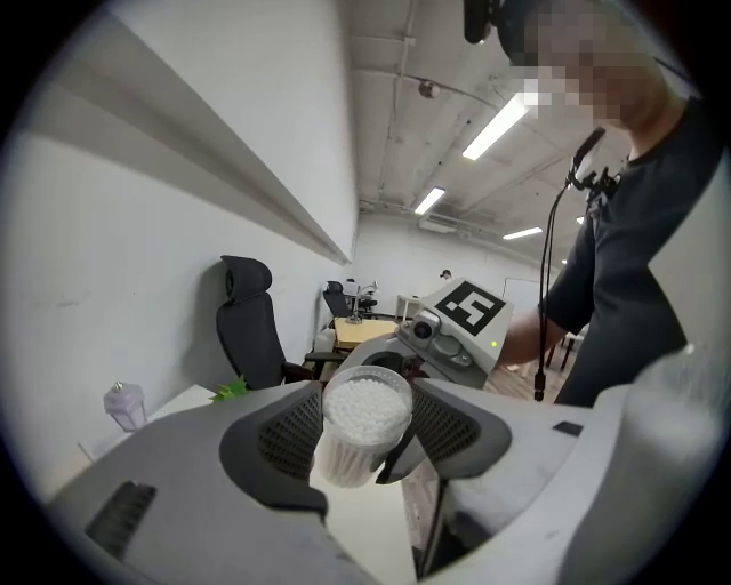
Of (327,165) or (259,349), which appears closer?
(259,349)

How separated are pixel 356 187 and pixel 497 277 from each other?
16.527ft

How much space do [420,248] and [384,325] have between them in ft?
12.130

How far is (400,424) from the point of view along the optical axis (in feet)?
0.291

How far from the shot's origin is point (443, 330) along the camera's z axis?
157mm

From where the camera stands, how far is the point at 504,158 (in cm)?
180.3

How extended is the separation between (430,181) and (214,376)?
400.4 centimetres

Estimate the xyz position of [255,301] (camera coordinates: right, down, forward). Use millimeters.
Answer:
(-487, 34, 680)

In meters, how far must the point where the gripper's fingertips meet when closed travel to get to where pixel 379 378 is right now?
0.013

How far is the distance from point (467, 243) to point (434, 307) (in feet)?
18.534

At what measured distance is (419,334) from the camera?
6.39 inches

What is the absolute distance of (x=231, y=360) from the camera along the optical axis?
1.361ft

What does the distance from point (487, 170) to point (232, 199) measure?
355.7cm

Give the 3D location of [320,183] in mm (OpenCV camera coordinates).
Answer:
(-318, -762, 1051)

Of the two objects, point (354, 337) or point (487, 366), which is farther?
point (354, 337)

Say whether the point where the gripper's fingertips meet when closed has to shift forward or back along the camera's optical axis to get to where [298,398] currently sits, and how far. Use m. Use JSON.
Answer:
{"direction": "back", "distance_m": 0.039}

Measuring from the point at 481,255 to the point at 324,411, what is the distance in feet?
19.766

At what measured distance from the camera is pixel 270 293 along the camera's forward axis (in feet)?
3.133

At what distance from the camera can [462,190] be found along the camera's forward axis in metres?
3.014

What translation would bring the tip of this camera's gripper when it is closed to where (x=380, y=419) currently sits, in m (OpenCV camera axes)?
(0.001, 0.023, -0.020)

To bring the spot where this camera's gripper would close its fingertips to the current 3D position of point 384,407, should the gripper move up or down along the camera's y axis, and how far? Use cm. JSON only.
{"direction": "down", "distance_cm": 1.9}

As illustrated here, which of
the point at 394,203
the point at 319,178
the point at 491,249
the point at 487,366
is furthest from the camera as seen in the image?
the point at 491,249

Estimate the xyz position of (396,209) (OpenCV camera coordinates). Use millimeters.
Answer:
(779, -2146, 4113)

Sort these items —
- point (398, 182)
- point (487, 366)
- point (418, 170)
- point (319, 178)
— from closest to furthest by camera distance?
point (487, 366)
point (319, 178)
point (418, 170)
point (398, 182)

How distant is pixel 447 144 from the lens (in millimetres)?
1929

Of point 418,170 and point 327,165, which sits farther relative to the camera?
point 418,170

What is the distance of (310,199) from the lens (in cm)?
93.9
